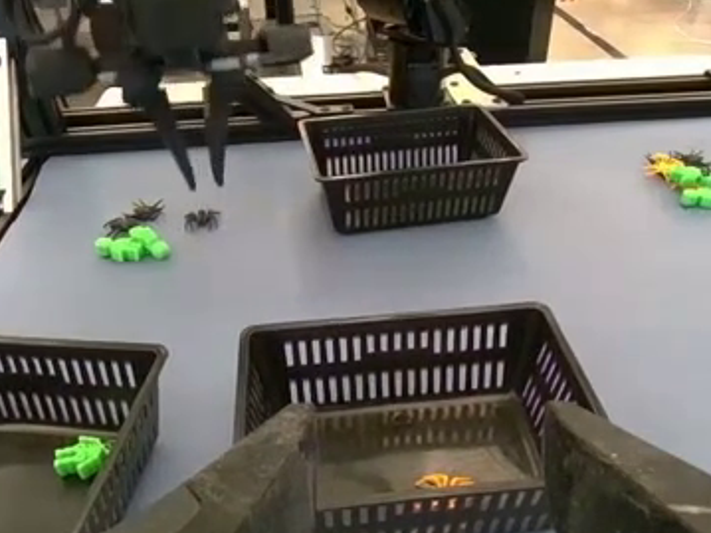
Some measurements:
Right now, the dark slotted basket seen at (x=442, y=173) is 37.3 cm from the gripper tips.
